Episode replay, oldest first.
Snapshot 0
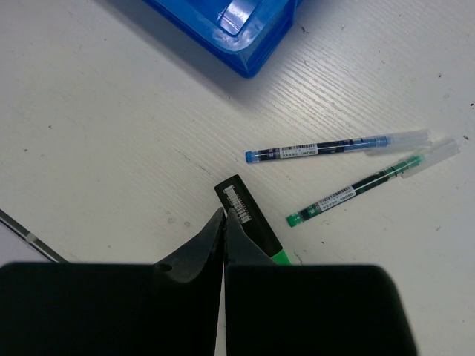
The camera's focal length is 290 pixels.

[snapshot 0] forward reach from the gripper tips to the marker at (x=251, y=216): 5 cm
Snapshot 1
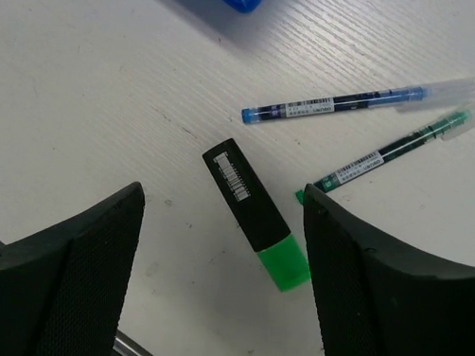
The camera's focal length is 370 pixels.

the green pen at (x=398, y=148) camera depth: 23 cm
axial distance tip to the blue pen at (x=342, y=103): 8 cm
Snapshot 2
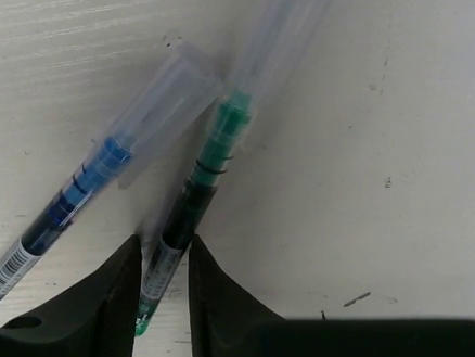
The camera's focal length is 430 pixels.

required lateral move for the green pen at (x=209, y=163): right
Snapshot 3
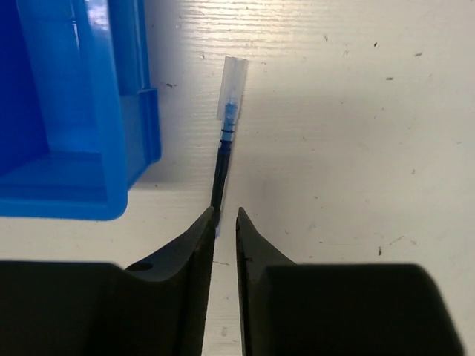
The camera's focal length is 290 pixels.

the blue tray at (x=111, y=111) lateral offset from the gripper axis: left: 5 cm
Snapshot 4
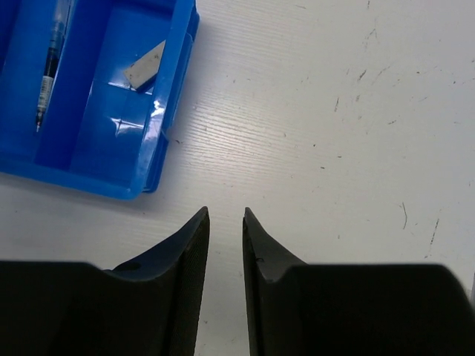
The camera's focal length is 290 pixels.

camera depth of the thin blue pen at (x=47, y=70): 27 cm
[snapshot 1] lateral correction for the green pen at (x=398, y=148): right: 11 cm
